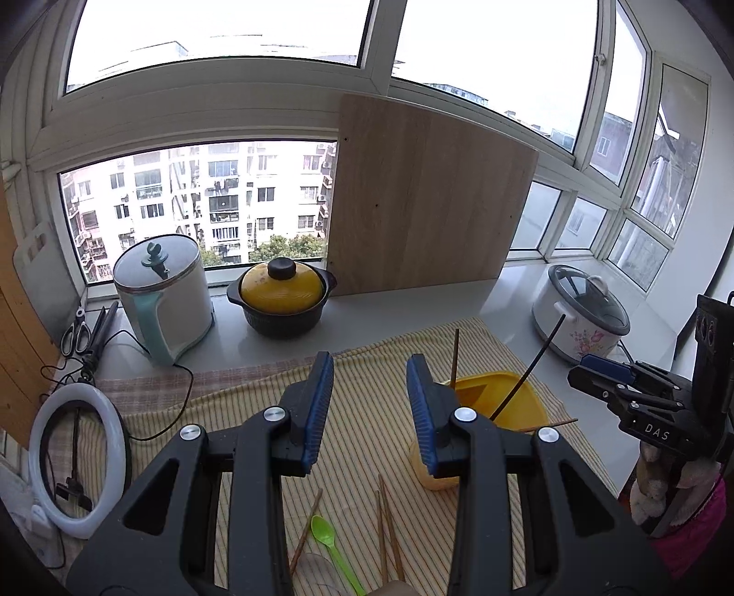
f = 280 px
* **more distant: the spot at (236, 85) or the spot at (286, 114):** The spot at (286, 114)
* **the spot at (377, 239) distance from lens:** 575 mm
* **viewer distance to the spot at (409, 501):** 290 mm
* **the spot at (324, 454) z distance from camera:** 331 mm
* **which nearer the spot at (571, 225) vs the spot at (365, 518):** The spot at (365, 518)
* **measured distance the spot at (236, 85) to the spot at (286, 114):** 104 mm
